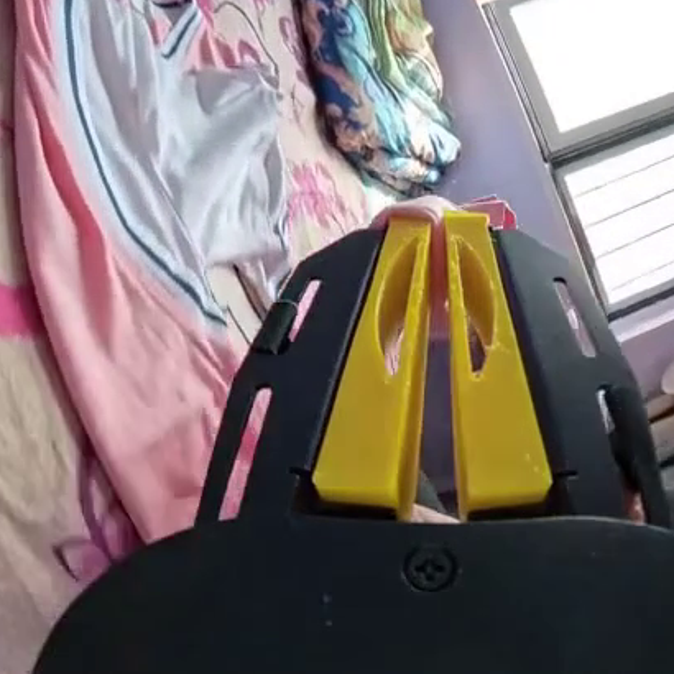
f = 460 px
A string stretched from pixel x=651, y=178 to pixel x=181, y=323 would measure 1.91 m.
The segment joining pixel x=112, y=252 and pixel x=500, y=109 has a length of 1.51 m.
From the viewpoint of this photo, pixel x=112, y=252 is 0.31 m away.
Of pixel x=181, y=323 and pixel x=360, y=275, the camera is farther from pixel x=181, y=323.
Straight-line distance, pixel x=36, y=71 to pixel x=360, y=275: 0.32 m.
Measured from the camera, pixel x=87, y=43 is 0.31 m away.
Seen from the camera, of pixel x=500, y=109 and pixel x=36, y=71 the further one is pixel x=500, y=109.
